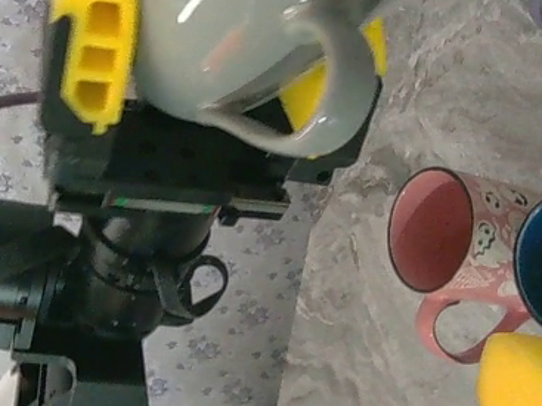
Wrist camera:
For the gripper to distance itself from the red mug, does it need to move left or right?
left
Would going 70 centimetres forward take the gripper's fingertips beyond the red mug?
Yes.
